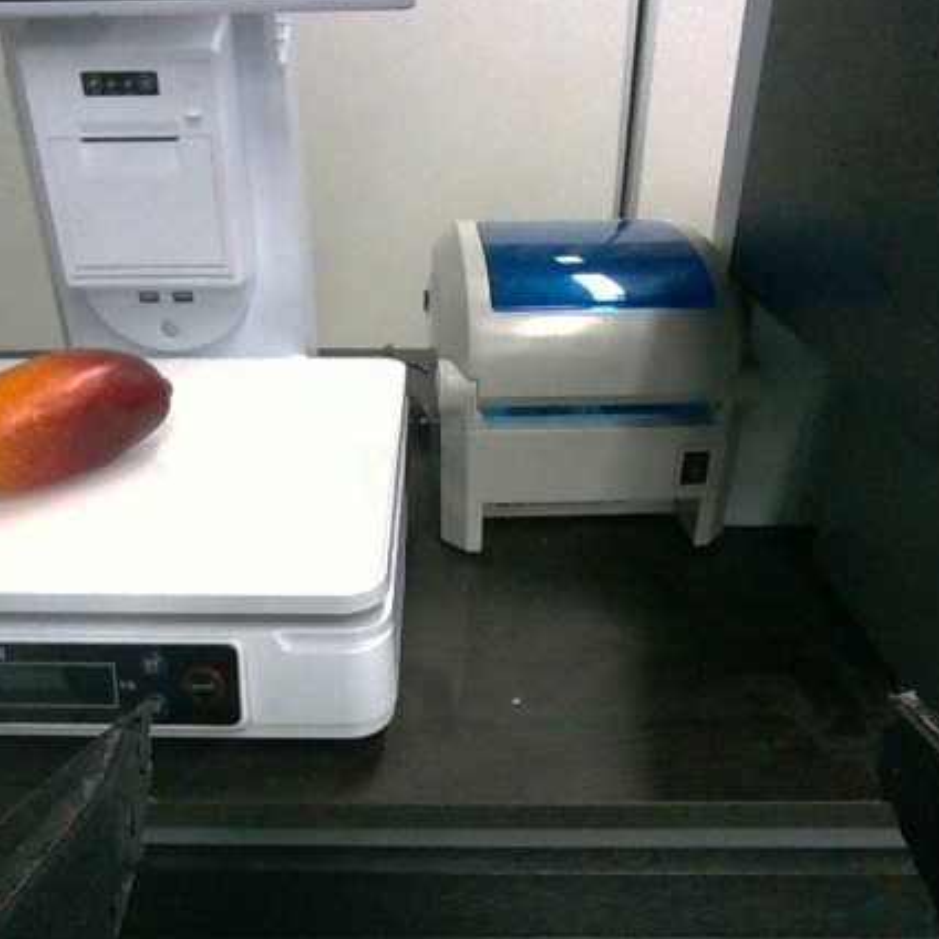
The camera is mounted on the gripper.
the mango @ x=43, y=419 separation from fingertips ... 36.0 cm
